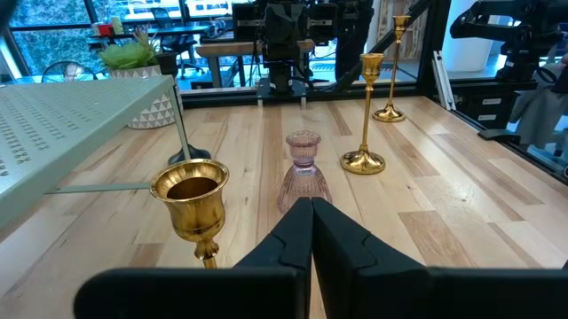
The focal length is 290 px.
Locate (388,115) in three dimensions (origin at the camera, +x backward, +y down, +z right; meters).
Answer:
(-0.596, -0.097, 0.213)

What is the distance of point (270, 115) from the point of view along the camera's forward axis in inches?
26.00

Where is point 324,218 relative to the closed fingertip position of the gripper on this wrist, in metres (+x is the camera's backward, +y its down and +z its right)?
(0.024, -0.002, 0.001)

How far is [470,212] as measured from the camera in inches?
13.18

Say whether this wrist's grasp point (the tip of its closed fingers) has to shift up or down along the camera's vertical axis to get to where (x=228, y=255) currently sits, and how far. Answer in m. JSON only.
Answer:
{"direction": "down", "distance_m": 0.077}

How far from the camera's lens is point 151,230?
1.102 feet

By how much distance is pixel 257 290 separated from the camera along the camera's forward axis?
0.035 m

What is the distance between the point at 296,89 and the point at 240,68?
228.3cm

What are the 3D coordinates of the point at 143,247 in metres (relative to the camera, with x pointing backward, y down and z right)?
(-0.312, 0.093, -0.155)

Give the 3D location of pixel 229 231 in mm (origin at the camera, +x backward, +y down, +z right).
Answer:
(-327, 79, -64)

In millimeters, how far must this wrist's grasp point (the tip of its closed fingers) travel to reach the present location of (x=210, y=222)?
43

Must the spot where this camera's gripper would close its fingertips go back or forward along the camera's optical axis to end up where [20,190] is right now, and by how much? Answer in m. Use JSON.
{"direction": "forward", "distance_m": 0.030}

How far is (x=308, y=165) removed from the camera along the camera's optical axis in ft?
1.081

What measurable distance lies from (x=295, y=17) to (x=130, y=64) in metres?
0.335

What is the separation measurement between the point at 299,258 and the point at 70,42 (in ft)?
17.292

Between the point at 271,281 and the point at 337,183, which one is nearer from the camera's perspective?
the point at 271,281

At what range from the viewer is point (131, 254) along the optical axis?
0.303 m

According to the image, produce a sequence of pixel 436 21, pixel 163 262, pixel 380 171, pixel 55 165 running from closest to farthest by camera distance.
pixel 55 165 → pixel 163 262 → pixel 380 171 → pixel 436 21

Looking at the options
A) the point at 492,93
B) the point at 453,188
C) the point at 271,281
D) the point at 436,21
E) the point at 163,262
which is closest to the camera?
the point at 271,281

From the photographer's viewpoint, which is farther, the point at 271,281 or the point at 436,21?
the point at 436,21

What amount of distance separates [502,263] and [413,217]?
0.300 ft

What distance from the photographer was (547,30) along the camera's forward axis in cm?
66.6

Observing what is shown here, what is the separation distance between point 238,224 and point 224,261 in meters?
0.056

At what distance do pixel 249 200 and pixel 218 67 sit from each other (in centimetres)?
170.4

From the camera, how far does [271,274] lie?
3.5 centimetres

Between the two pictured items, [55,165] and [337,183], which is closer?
[55,165]

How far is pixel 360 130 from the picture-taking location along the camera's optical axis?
558mm
